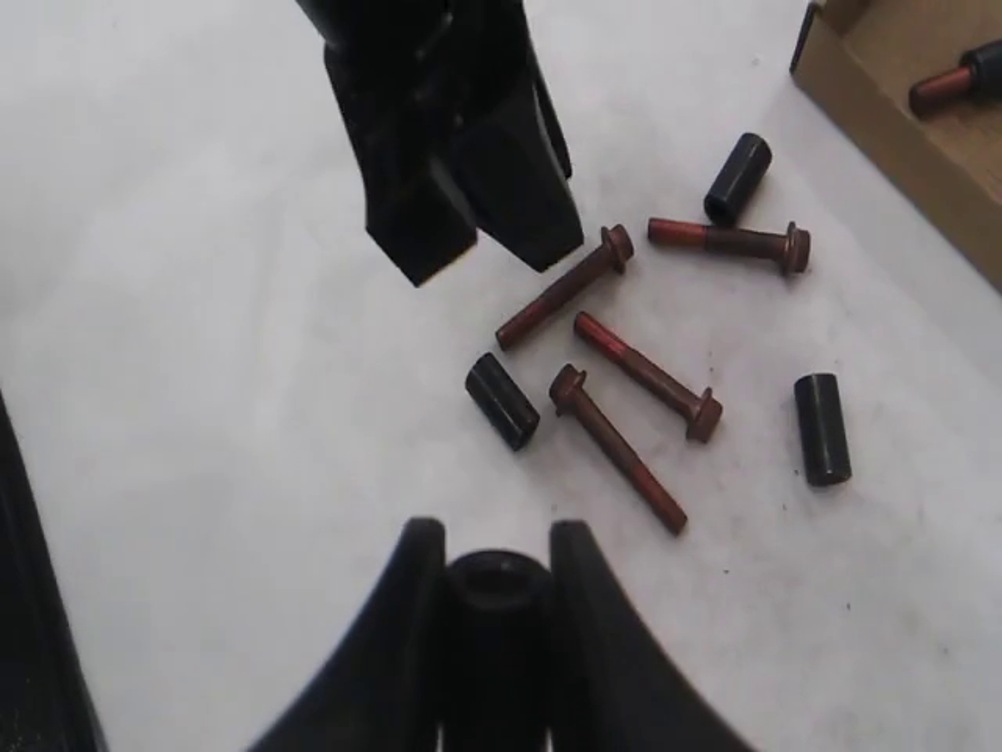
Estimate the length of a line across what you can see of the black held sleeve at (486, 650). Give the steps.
Actual size ≈ 1.4 cm
Edges: (443, 650), (550, 652)
Size in pixels = √((550 - 443)² + (652 - 650)²) = 107 px
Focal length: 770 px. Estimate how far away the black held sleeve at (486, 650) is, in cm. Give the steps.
Depth = focal length × actual size / size in pixels = 770 × 1.4 / 107 = 10.1 cm
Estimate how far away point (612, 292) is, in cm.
31.9
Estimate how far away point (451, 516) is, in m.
0.303
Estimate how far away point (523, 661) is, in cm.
9.8
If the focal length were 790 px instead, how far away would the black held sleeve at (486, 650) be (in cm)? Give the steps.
Depth = focal length × actual size / size in pixels = 790 × 1.4 / 107 = 10.3 cm
